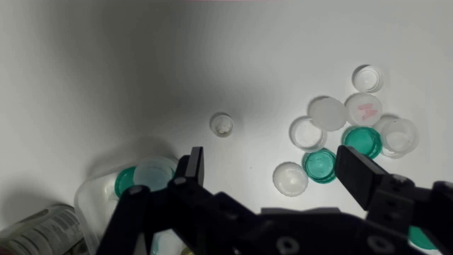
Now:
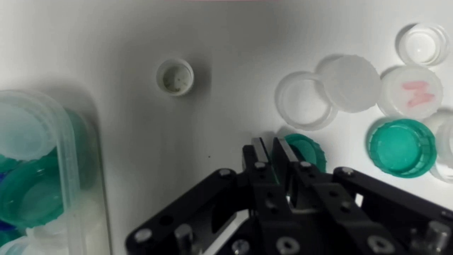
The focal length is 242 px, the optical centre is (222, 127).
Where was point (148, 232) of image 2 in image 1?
on the gripper
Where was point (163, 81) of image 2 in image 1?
[215, 128]
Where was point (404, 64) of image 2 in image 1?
[358, 91]
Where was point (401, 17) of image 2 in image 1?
[353, 63]
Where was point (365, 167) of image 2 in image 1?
hidden
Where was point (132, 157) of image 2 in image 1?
[206, 176]
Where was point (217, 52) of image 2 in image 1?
[244, 105]
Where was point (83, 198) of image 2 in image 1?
hidden
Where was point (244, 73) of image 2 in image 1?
[263, 114]
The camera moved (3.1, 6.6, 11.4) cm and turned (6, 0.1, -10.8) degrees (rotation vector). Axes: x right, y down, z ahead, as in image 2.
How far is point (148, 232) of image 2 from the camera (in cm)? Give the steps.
Match in image 1: it moves with the camera, so can't triangulate
Depth ~ 8.3 cm
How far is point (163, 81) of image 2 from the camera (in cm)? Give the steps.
Match in image 1: (215, 128)
Lens distortion: small
Without the rotation = (215, 128) rotated by (-6, -0.1, 10.8) degrees = (212, 152)
Disparity in y = 152 - 81 = 71 px
Pixels from centre = 152 - 127 = 25 px
Depth = (focal length * move down - pixels from centre * move ahead) / disparity = (242 * 6.6 - 25 * 11.4) / 71 = (1597.2 - 285) / 71 = 1312.2 / 71 = 18.5 cm
